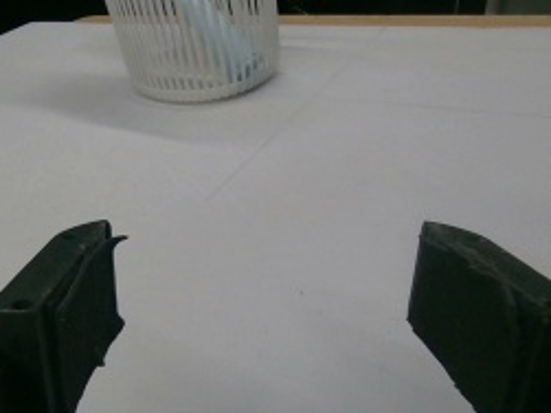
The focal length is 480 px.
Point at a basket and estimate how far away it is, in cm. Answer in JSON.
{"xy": [196, 25], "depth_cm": 31.1}
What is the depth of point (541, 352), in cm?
6.9
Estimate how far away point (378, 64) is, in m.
0.356
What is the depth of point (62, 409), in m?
0.075
